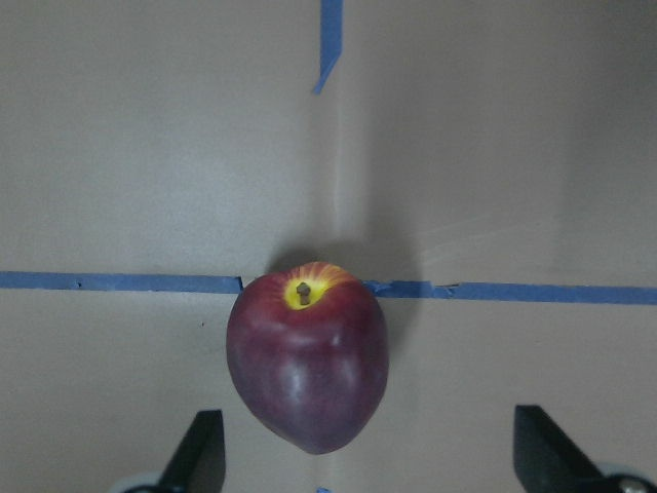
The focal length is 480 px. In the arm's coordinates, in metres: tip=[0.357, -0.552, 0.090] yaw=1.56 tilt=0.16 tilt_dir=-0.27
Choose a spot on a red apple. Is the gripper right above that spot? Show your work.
Red apple: at (306, 339)
Where the gripper would land: (363, 361)
Gap right in the image ≈ -0.024 m
Gap up in the image ≈ 0.010 m
Image right, in the arm's axes = (cos(yaw), sin(yaw)) = (cos(1.56), sin(1.56)) = (0.011, 1.000)
Image up, in the arm's axes = (-sin(yaw), cos(yaw)) = (-1.000, 0.011)
Move = gap right * image right + gap up * image up = -0.024 * (0.011, 1.000) + 0.010 * (-1.000, 0.011) = (-0.010, -0.024) m
Target = tip + move = (0.357, -0.552) + (-0.010, -0.024) = (0.347, -0.576) m
Distance to move = sqrt((-0.010)^2 + (-0.024)^2) = 0.026 m
Lined up (within 0.02 m)? 0.026 >= 0.02, so no
